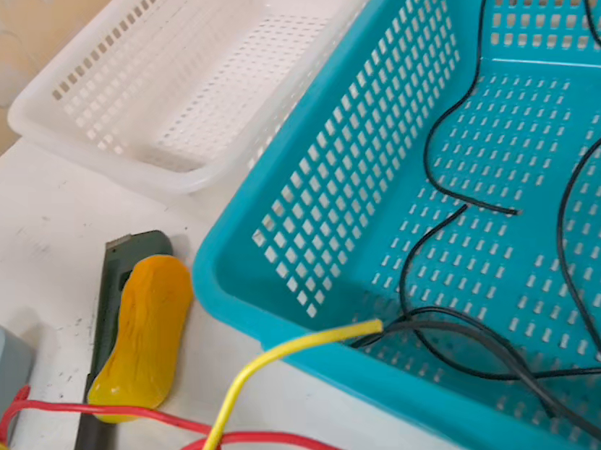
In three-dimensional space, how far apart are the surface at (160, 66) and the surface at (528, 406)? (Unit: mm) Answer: 443
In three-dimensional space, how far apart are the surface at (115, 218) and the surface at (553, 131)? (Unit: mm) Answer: 375
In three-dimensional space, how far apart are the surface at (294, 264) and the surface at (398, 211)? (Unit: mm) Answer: 105
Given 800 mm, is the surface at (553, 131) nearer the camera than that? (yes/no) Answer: Yes
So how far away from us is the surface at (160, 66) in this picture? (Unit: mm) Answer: 516
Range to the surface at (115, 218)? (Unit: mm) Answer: 463
